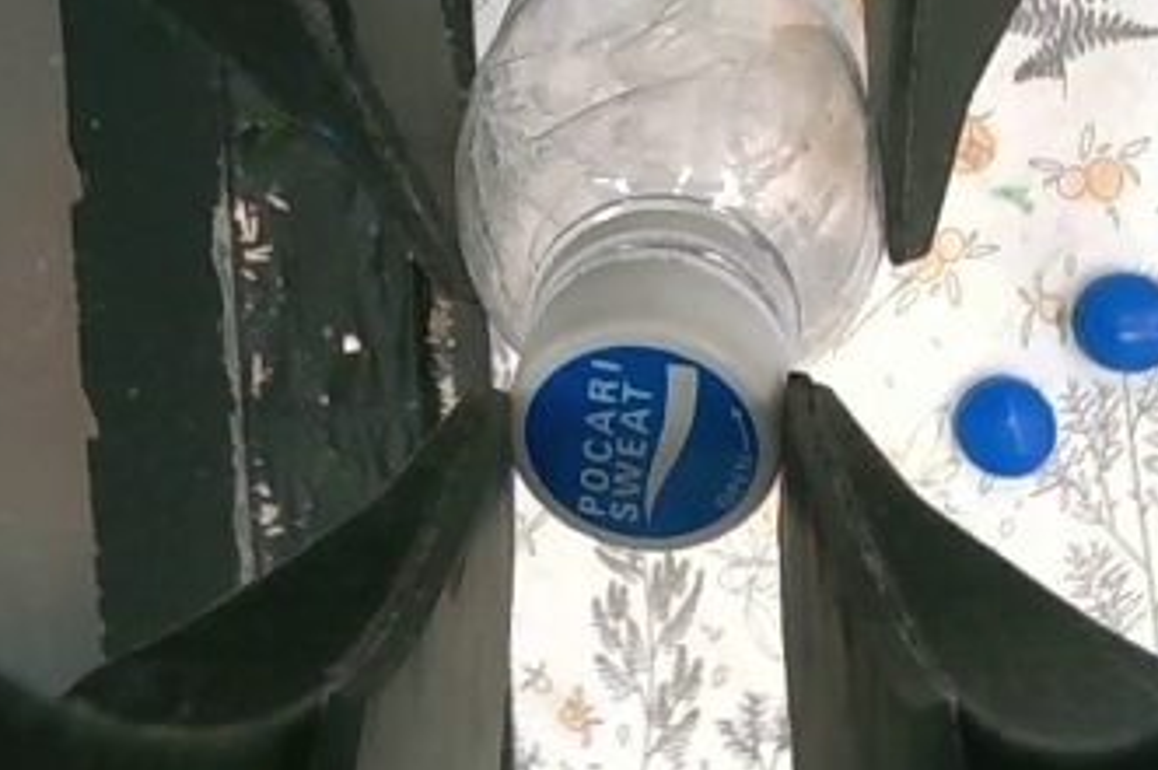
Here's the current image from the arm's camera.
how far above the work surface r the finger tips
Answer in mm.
approximately 290 millimetres
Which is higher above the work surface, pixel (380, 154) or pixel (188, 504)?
pixel (380, 154)
